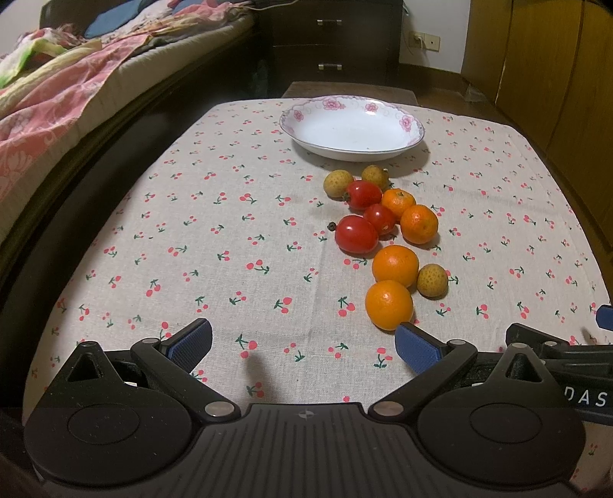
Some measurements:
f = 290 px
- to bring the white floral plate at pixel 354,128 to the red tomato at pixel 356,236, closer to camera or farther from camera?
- Closer.
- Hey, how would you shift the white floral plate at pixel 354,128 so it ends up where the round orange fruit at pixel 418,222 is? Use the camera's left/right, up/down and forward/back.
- Right: 1.0 inches, down: 6.0 inches and back: 5.7 inches.
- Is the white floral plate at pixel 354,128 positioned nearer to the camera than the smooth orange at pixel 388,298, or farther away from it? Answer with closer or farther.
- Farther.
